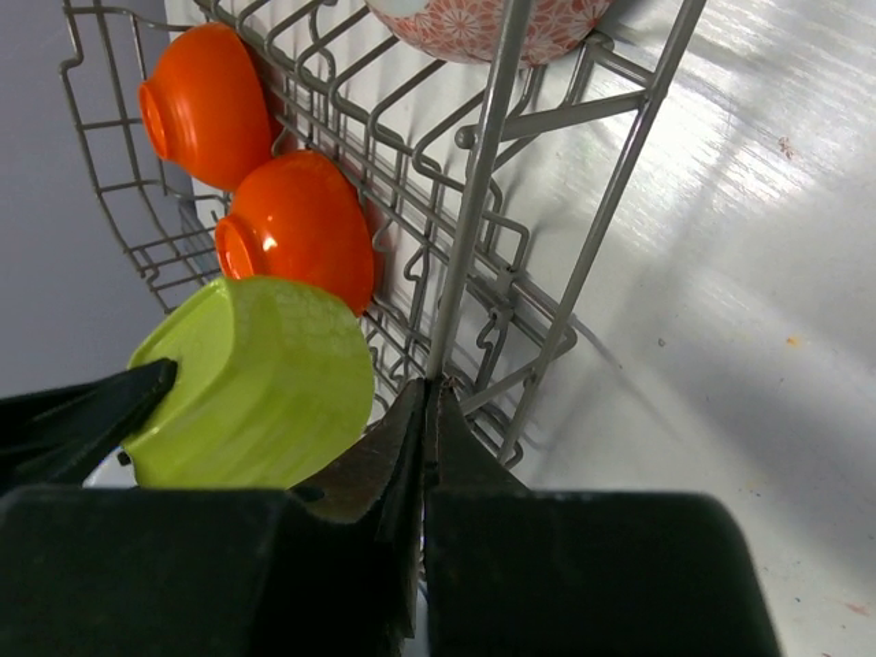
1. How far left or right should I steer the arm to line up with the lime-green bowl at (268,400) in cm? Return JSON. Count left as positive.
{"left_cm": 5}
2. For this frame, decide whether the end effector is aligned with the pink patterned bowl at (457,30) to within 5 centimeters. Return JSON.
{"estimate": false}
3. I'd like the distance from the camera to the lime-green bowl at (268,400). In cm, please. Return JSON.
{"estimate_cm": 18}
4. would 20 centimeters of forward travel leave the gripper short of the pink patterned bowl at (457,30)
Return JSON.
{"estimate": false}
